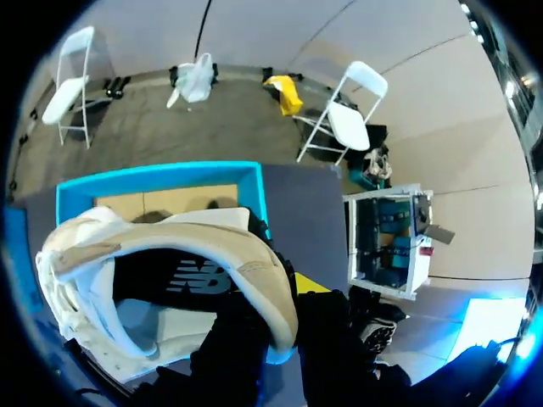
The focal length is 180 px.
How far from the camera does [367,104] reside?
5.386 feet

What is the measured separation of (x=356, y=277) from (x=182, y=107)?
2007 mm

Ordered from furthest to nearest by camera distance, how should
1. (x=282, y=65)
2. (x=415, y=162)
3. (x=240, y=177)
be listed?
(x=415, y=162), (x=282, y=65), (x=240, y=177)

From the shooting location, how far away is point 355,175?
160.5cm

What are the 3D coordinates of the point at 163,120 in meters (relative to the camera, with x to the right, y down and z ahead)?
(-0.847, -0.618, 0.936)

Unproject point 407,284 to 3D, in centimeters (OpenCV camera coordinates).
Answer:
(87.3, 53.6, 95.5)

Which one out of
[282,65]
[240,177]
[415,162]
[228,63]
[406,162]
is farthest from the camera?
[406,162]

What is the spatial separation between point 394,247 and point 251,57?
1870 millimetres

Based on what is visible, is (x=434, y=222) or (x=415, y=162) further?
(x=415, y=162)

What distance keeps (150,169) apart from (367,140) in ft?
4.517

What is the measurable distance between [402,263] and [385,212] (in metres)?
0.416

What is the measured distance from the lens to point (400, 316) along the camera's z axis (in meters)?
1.087

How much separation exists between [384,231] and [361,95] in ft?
4.902

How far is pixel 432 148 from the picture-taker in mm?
1283

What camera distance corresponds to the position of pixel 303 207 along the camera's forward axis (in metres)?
0.472

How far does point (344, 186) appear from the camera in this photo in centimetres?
161.2

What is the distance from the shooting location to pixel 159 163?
0.924m

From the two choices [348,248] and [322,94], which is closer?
[348,248]

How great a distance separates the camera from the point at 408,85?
42.64 inches

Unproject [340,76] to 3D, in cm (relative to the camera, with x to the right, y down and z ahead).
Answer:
(58.3, -135.4, 140.1)

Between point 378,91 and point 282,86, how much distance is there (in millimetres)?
758

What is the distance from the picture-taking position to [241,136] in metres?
1.196

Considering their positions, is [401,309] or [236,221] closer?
[236,221]
